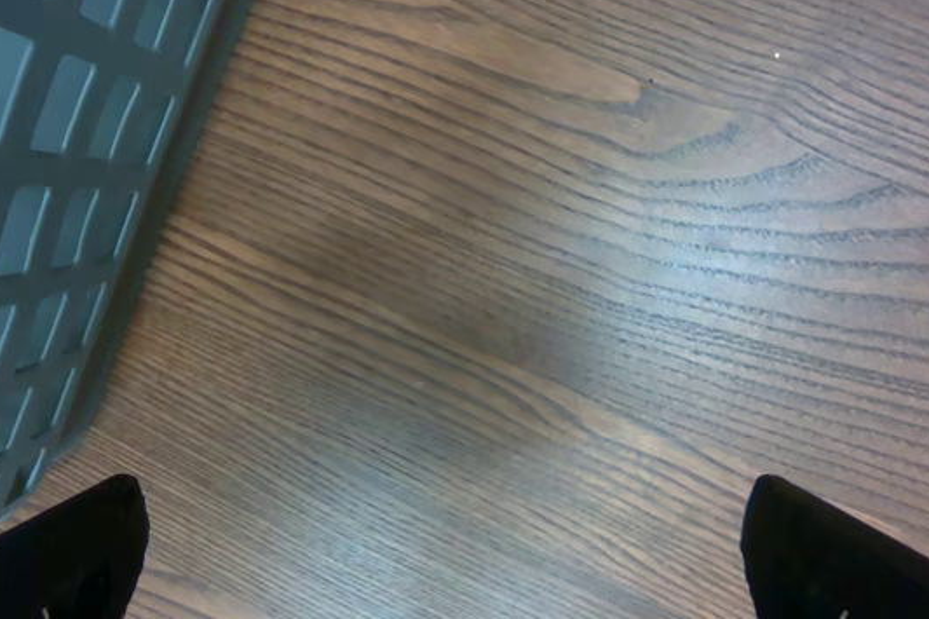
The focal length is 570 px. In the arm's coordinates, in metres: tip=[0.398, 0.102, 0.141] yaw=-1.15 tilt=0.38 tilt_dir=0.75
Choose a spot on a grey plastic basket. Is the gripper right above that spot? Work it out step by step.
Grey plastic basket: pixel (47, 86)
Going straight down, the gripper lands at: (479, 353)
Offset right in the picture ~ -0.105 m
Offset up in the picture ~ 0.083 m
Picture right, in the arm's axes = (cos(yaw), sin(yaw)) = (cos(-1.15), sin(-1.15)) = (0.408, -0.913)
Picture up, in the arm's axes = (-sin(yaw), cos(yaw)) = (0.913, 0.408)
Move = offset right * picture right + offset up * picture up = -0.105 * (0.408, -0.913) + 0.083 * (0.913, 0.408) = (0.033, 0.130) m
New position = tip + move = (0.398, 0.102) + (0.033, 0.130) = (0.431, 0.232) m
Length of the move = sqrt(0.033**2 + 0.130**2) = 0.134 m
Lined up (within 0.02 m)? 0.134 >= 0.02, so no
